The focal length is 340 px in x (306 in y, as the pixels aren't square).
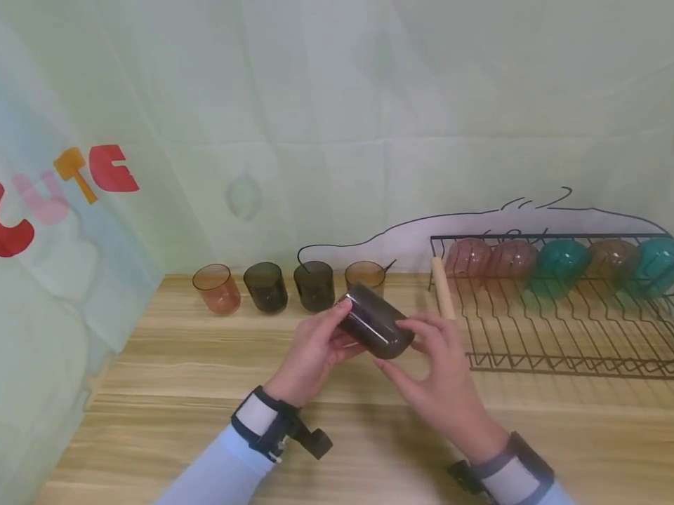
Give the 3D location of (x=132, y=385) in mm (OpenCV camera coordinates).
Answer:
(-354, 256, 572)

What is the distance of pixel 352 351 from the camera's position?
481mm

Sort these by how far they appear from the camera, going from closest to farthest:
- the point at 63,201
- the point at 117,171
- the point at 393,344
1. the point at 393,344
2. the point at 63,201
3. the point at 117,171

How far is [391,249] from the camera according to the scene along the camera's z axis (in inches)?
27.24

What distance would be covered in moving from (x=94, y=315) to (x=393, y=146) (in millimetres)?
578

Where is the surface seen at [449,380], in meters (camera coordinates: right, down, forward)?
(0.123, 0.156, 0.385)

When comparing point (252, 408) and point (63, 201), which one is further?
point (63, 201)

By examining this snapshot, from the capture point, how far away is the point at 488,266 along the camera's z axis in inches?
25.56

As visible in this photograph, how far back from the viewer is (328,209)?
0.621m

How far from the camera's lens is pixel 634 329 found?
0.585 metres

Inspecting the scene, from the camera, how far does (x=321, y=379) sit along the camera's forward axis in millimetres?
425

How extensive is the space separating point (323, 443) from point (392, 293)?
15.06 inches

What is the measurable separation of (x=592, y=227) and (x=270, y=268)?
579mm

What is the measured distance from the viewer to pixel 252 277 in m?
0.620

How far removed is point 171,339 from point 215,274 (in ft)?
0.539

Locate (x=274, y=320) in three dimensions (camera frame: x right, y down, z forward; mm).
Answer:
(-124, 150, 668)

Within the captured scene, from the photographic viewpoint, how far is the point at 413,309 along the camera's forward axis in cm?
68.7

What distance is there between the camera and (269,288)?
0.654 m

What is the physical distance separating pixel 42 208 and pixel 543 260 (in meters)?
0.796

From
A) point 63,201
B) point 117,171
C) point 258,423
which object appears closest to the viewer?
point 258,423

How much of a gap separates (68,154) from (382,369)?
573mm

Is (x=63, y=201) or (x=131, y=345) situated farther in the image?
(x=131, y=345)

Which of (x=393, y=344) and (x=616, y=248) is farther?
(x=616, y=248)
